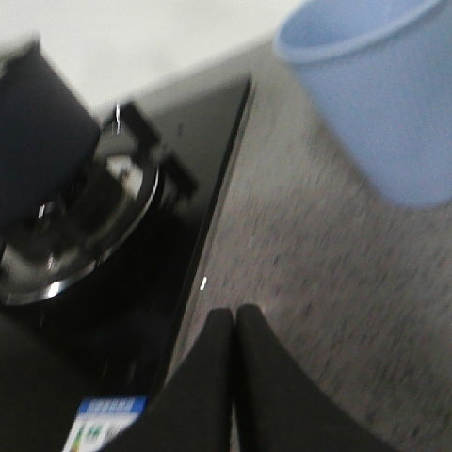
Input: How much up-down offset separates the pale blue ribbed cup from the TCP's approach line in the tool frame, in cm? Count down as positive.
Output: -6.2
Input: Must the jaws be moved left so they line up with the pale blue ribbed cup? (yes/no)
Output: No.
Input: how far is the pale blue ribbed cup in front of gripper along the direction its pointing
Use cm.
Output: 8.8
